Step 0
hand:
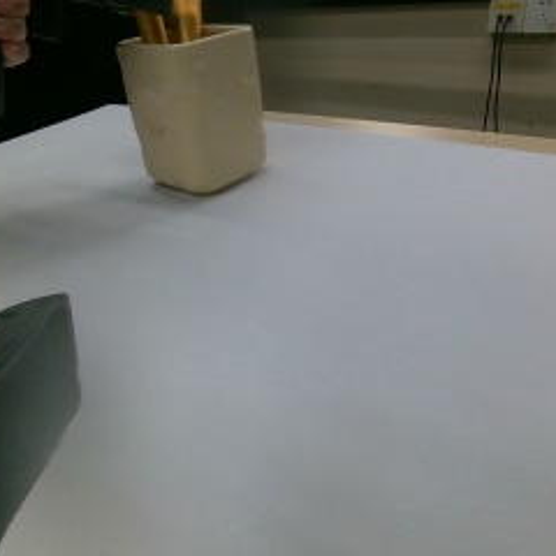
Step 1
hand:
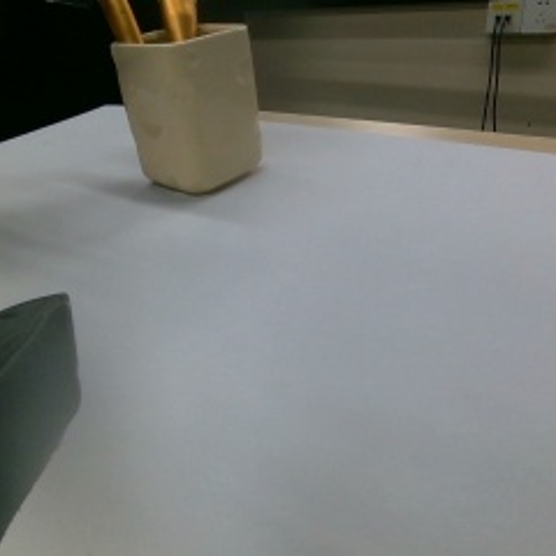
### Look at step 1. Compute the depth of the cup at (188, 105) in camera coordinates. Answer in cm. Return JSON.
{"result_cm": 34.3}

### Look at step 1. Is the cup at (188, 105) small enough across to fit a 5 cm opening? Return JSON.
{"result": false}

